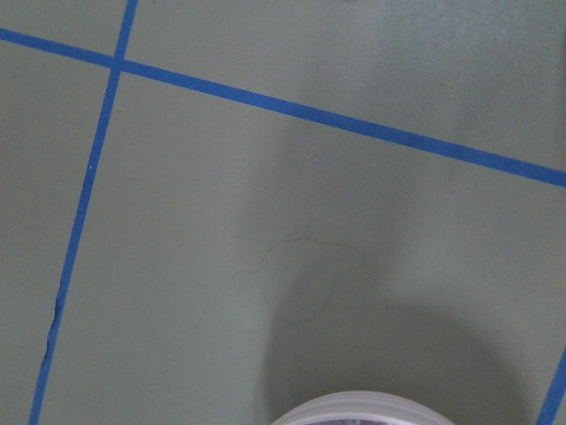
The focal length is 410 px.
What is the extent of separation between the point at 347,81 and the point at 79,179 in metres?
0.25

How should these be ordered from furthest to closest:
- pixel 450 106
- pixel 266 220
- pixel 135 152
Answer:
pixel 135 152 > pixel 266 220 > pixel 450 106

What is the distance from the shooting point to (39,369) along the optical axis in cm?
38.6

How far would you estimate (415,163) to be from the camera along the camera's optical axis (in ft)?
0.97

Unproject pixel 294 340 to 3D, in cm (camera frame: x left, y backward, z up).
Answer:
(-0.8, -32.5, -10.3)

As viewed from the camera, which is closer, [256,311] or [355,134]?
[355,134]

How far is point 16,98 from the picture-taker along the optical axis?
14.83 inches

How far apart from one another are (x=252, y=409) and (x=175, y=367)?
2.94 inches

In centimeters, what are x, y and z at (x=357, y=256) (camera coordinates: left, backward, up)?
(-5.6, -30.9, -3.4)

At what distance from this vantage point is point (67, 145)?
0.37 metres

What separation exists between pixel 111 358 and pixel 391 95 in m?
0.32

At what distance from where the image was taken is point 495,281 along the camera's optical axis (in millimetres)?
287

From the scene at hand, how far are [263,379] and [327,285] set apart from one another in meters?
0.10

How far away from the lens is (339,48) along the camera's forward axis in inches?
12.00

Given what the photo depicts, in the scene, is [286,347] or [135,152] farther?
[135,152]

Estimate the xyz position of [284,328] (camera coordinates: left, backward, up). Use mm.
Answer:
(0, -326, -93)

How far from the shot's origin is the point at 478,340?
292 mm

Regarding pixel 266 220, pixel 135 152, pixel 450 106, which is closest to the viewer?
pixel 450 106

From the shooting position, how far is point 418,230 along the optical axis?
0.30m

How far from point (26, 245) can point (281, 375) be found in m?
0.26

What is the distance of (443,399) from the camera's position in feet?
0.98

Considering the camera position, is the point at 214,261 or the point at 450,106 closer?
the point at 450,106

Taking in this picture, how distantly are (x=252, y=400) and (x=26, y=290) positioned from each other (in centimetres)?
23.7
